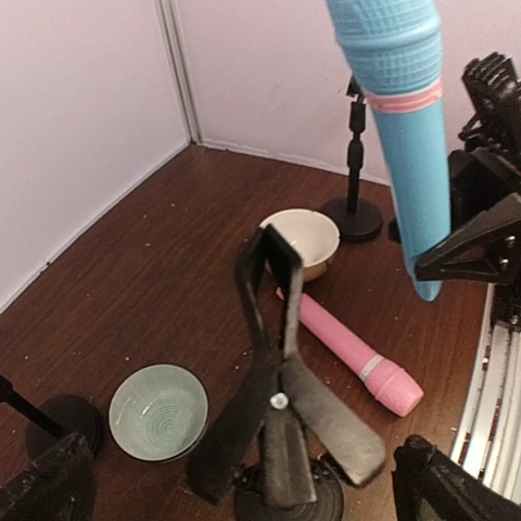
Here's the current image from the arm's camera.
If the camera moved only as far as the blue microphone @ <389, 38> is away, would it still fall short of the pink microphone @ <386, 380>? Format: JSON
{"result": "yes"}
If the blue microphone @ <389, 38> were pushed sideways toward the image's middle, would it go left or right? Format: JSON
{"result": "left"}
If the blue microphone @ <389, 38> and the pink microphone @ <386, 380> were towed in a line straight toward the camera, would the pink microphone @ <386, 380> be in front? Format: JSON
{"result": "no"}
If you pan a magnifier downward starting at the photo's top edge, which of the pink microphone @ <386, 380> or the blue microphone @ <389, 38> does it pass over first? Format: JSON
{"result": "the blue microphone"}
